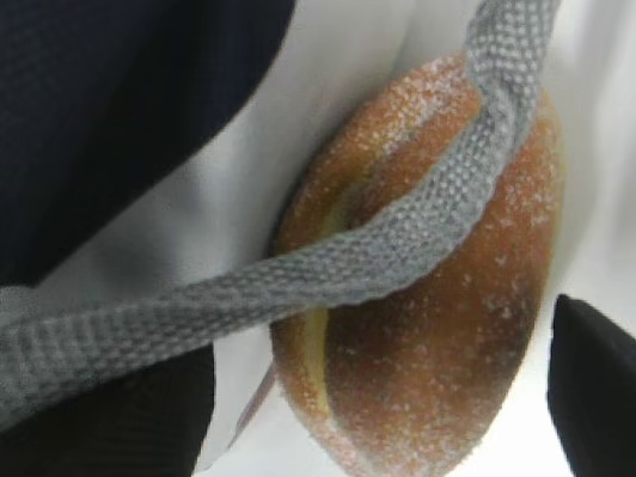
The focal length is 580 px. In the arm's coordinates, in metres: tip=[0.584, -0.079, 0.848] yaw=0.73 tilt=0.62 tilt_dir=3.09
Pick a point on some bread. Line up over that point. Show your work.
Bread: at (397, 380)
Where the gripper would land: (379, 341)
Offset right in the picture: about 0.003 m
Offset up in the picture: about -0.008 m
Picture right, in the arm's axes = (cos(yaw), sin(yaw)) = (cos(0.73), sin(0.73)) = (0.745, 0.667)
Picture up, in the arm's axes = (-sin(yaw), cos(yaw)) = (-0.667, 0.745)
Move = offset right * picture right + offset up * picture up = 0.003 * (0.745, 0.667) + (-0.008) * (-0.667, 0.745) = (0.008, -0.004) m
Goal = tip + move = (0.584, -0.079) + (0.008, -0.004) = (0.592, -0.083) m
Length of the move = sqrt(0.008^2 + (-0.004)^2) = 0.009 m
Already lined up (within 0.02 m)? 0.009 < 0.02, so yes
